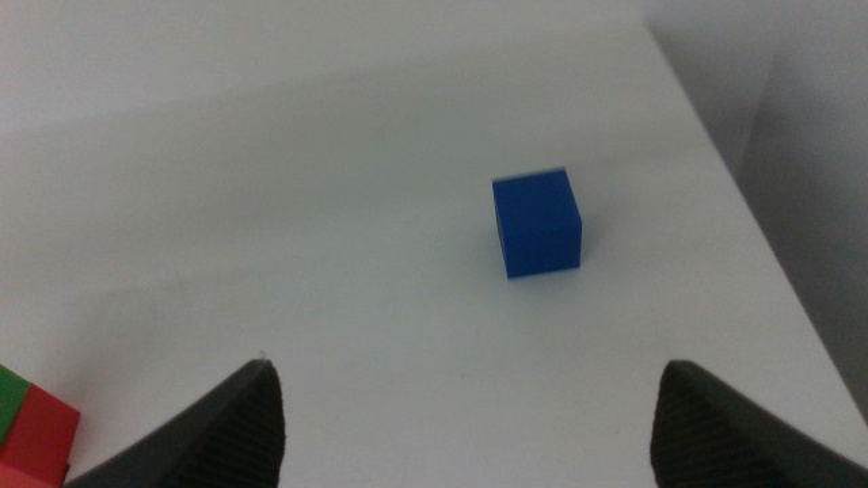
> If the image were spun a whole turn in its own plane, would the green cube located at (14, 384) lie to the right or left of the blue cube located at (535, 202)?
Left.
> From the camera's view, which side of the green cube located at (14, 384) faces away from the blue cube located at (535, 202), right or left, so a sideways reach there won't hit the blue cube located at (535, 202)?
Left.
